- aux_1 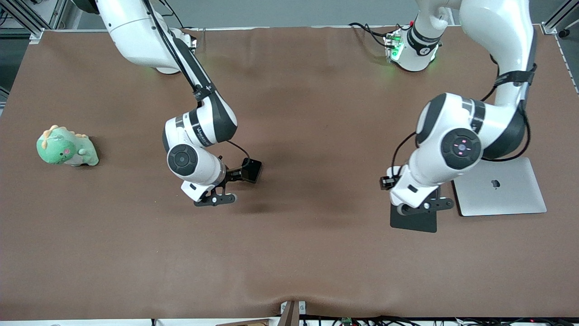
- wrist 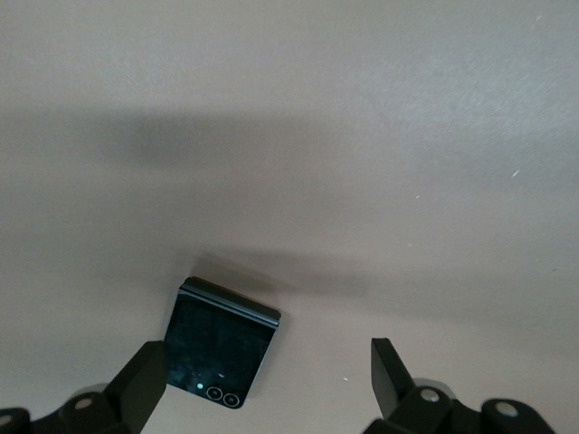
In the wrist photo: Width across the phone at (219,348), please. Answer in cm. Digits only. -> 6.9
